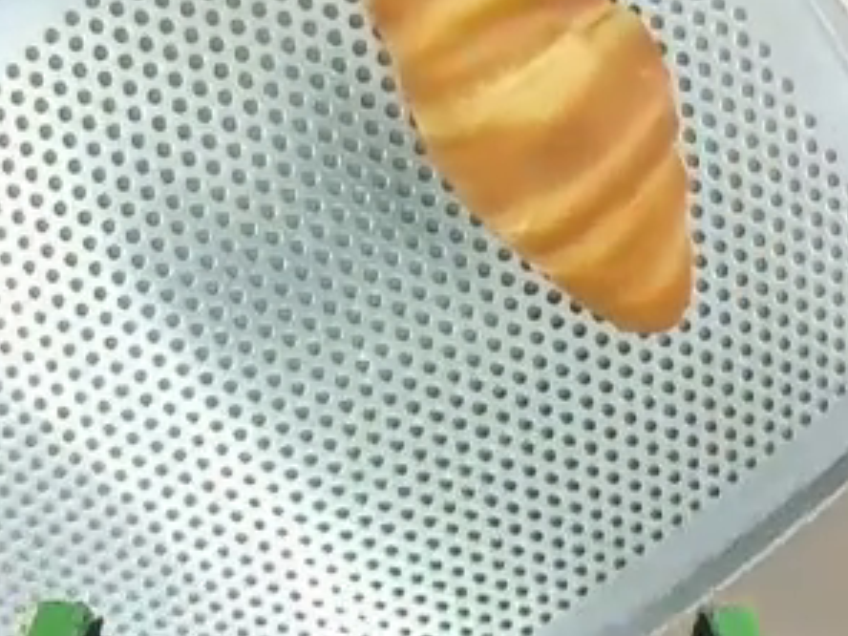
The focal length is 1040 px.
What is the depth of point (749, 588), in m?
0.355
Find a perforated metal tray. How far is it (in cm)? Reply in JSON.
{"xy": [193, 485], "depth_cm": 33.2}
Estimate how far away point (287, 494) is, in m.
0.334
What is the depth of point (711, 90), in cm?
30.8
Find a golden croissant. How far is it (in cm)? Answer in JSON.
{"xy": [534, 110], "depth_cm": 25.8}
